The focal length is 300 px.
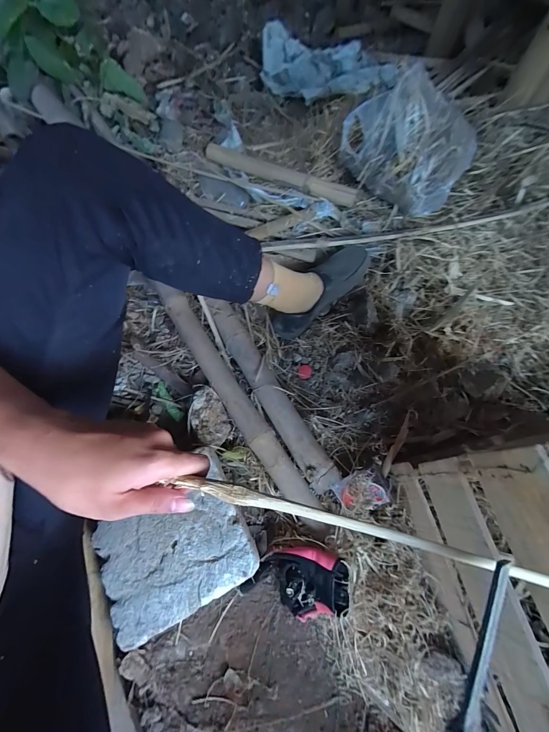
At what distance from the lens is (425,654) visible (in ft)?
1.36

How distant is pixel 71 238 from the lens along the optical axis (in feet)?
1.00

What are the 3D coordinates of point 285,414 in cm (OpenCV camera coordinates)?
(2.0, 8.8, 54.4)

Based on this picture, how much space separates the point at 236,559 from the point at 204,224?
0.48 m

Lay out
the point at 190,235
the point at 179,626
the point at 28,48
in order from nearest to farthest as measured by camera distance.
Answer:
the point at 190,235 < the point at 179,626 < the point at 28,48

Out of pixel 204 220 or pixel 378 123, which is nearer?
pixel 204 220

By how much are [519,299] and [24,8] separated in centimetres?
138.0

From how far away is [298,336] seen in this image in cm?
66.7

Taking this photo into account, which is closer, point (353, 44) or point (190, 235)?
point (190, 235)

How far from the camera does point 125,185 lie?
34.3 centimetres

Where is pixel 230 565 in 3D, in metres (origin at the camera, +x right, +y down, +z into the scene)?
(-0.061, 0.277, 0.411)

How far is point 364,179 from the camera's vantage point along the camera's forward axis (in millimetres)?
767

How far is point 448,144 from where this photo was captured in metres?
0.67

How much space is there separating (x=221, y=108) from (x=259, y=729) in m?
1.40

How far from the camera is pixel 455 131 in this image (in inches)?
26.40

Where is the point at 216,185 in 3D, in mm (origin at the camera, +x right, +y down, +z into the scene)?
(-152, -477, 782)

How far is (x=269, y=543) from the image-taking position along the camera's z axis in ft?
1.64

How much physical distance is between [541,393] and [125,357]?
86.4 cm

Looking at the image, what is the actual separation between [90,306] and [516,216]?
37.38 inches

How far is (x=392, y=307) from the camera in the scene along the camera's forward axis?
27.85 inches

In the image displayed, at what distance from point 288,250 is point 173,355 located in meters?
0.35

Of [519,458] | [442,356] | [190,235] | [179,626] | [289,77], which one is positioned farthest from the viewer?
[289,77]

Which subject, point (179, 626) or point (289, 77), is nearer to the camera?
point (179, 626)
